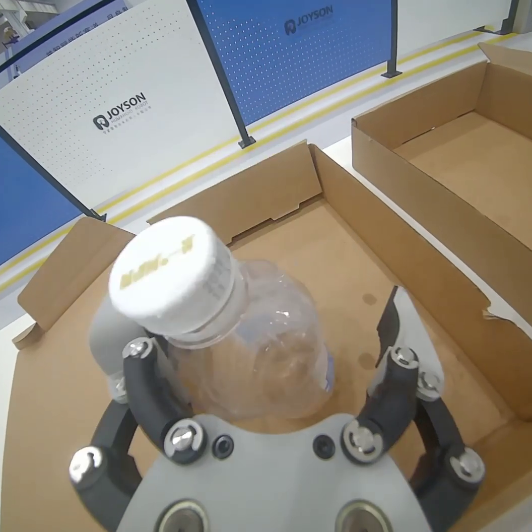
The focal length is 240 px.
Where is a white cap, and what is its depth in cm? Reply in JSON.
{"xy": [176, 274], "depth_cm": 5.4}
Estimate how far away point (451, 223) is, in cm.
20.8
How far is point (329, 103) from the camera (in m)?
2.027
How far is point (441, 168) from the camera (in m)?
0.286
